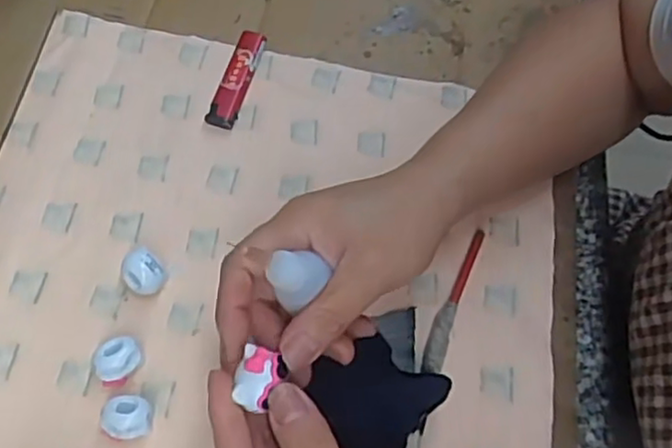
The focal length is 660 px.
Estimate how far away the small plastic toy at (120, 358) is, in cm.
35.3
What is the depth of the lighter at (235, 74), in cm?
45.2
